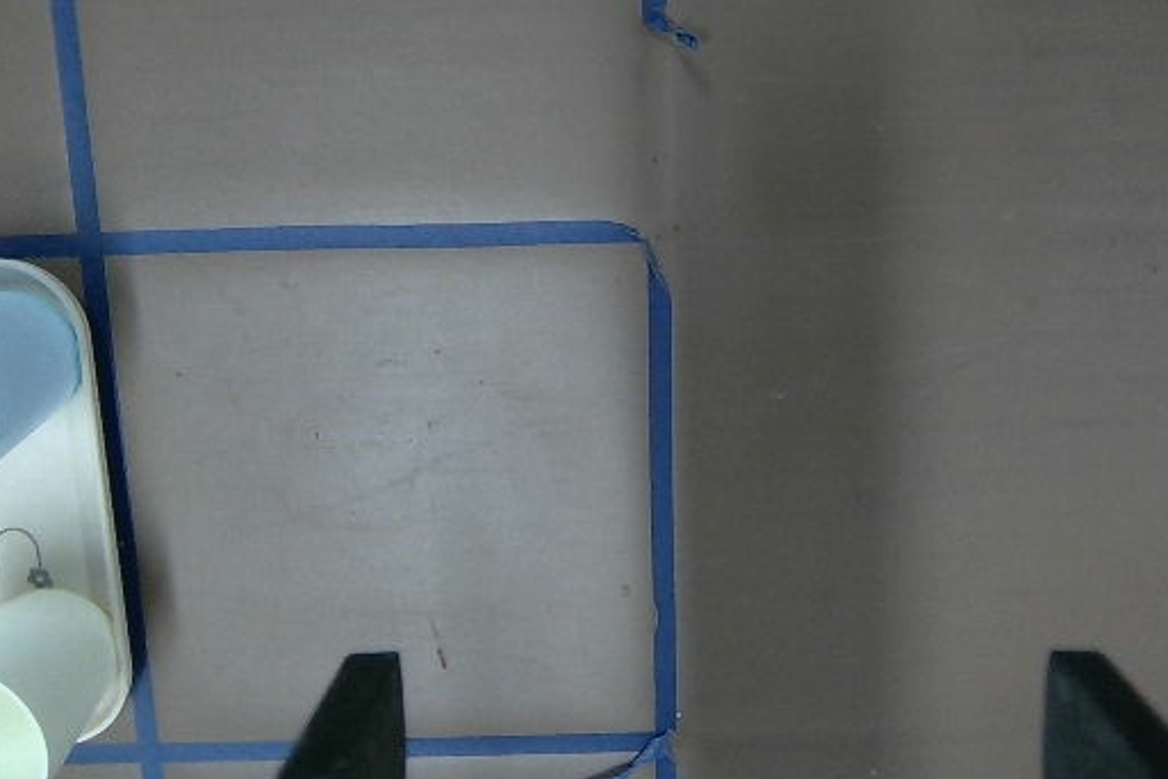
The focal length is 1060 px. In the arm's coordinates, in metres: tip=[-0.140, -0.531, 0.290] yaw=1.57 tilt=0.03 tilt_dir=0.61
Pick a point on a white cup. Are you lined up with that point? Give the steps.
White cup: pixel (12, 689)
Where the gripper would land: (674, 332)
Gap right in the image: about -0.253 m
Gap up in the image: about -0.117 m
Image right, in the arm's axes = (cos(yaw), sin(yaw)) = (cos(1.57), sin(1.57)) = (0.001, 1.000)
Image up, in the arm's axes = (-sin(yaw), cos(yaw)) = (-1.000, 0.001)
Move = gap right * image right + gap up * image up = -0.253 * (0.001, 1.000) + (-0.117) * (-1.000, 0.001) = (0.117, -0.253) m
New position = tip + move = (-0.140, -0.531) + (0.117, -0.253) = (-0.023, -0.784) m
Length of the move = sqrt(0.117^2 + (-0.253)^2) = 0.279 m
Lined up (within 0.02 m)? 0.279 >= 0.02, so no
